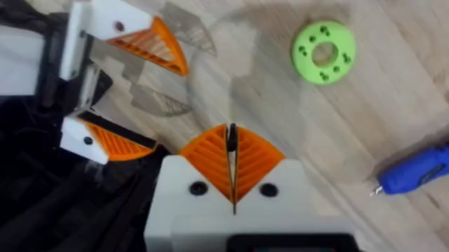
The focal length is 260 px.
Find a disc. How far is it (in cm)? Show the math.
Location: (323, 52)
Opposite edges: (303, 30), (346, 74)
Span in the image = √((346 − 303)² + (74 − 30)²) = 62 px
Actual span ≈ 9.1 cm
Distance = focal length × actual span ÷ span in the image = 260 × 9.1 ÷ 62 = 38.2 cm
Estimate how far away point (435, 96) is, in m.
0.404
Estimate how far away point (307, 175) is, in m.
0.472
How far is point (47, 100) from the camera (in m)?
0.243
